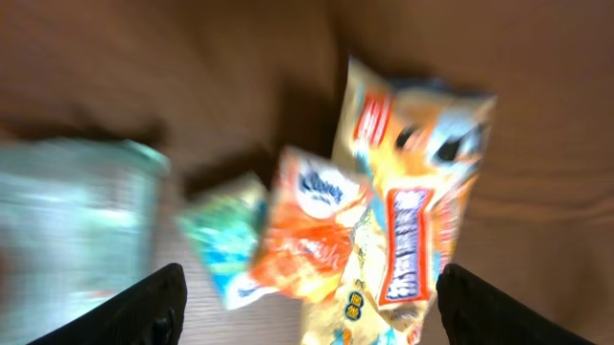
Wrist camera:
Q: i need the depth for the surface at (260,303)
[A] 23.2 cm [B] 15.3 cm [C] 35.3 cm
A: A
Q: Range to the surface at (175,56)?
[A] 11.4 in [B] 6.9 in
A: B
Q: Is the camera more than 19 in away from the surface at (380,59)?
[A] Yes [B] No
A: B
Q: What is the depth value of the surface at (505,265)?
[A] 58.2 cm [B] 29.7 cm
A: B
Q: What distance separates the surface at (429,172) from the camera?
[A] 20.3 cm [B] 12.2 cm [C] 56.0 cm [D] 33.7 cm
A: A
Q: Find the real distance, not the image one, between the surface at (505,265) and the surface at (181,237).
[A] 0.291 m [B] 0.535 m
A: A
